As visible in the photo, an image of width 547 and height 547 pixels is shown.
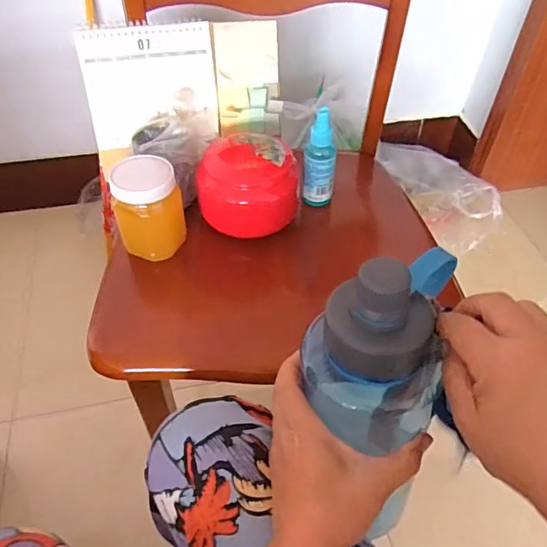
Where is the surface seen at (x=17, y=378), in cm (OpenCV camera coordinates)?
(-49.5, 20.4, 95.1)

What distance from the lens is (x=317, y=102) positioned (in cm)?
103.0

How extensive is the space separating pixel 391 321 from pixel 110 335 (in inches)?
12.43

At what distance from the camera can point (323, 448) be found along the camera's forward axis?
1.145ft

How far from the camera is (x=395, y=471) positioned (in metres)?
0.34

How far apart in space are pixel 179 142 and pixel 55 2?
816 millimetres

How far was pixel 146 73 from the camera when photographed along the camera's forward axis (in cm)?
63.6

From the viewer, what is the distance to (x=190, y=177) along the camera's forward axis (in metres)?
0.63

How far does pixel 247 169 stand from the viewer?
57.8 centimetres

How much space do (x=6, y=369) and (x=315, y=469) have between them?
0.82 m

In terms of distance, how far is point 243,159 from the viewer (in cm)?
57.5

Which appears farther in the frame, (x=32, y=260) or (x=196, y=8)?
(x=32, y=260)

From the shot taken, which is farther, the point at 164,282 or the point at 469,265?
the point at 469,265

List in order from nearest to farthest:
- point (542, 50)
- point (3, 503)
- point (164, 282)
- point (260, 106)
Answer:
point (164, 282) → point (260, 106) → point (3, 503) → point (542, 50)

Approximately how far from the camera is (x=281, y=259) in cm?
60.3

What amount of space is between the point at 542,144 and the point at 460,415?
1.14 metres

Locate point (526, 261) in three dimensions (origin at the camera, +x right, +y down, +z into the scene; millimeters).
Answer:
(588, -27, 1144)

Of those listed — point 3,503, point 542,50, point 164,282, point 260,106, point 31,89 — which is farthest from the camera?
point 31,89

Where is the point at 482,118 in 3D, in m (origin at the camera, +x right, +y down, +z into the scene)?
(0.530, -0.393, 1.245)

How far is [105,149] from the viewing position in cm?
67.5

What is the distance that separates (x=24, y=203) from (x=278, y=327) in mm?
1100

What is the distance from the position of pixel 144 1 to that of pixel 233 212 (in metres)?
0.28

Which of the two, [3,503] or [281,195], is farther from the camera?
[3,503]
